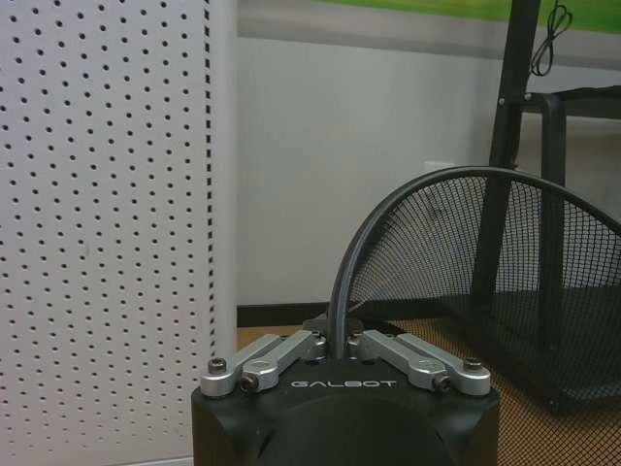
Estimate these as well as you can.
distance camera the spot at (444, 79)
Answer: Looks like 933 mm.
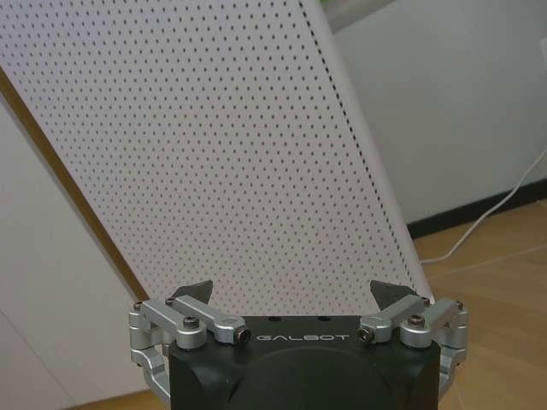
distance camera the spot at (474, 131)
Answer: Looks like 984 mm.
